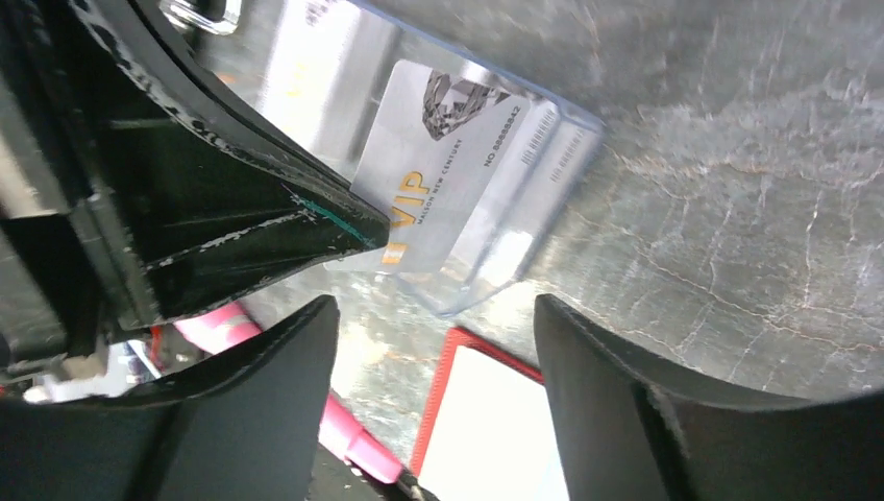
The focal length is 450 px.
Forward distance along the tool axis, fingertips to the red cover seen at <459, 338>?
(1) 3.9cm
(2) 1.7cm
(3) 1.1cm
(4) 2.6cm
1
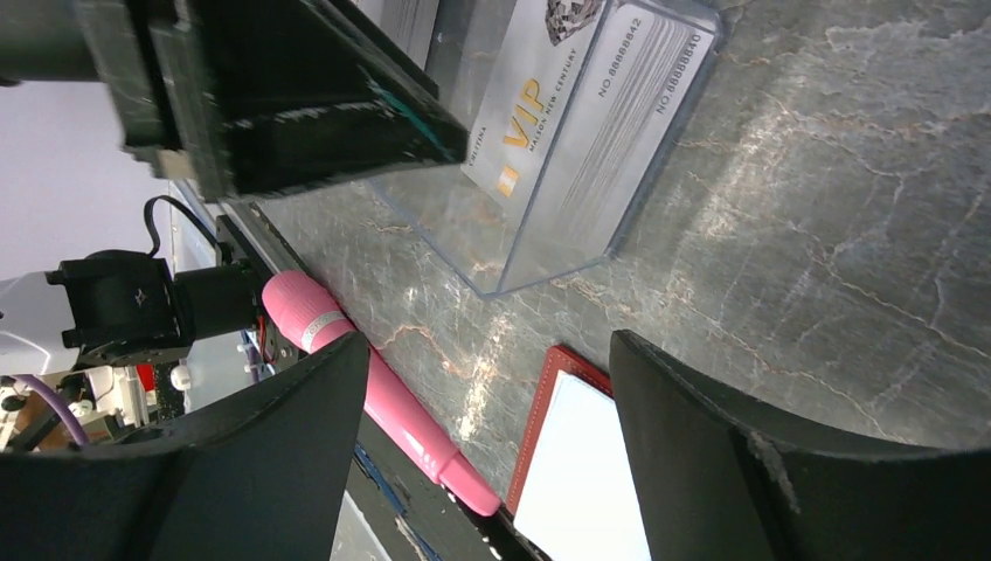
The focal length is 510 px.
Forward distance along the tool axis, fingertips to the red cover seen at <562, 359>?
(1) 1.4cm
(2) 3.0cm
2
